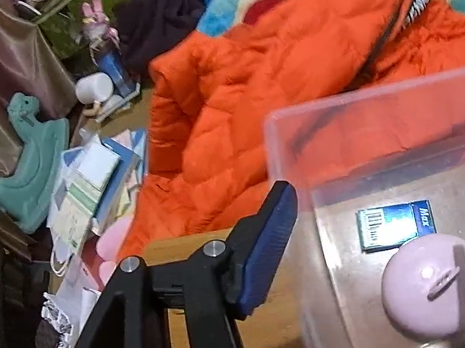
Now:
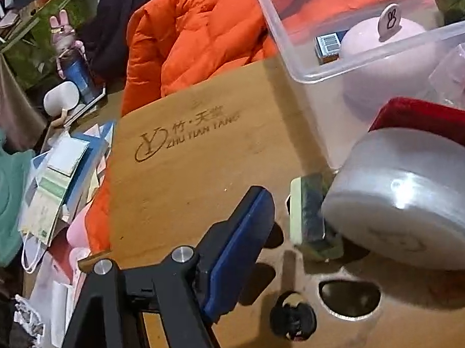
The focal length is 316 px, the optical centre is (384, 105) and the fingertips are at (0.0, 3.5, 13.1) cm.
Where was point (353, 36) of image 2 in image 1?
[399, 279]
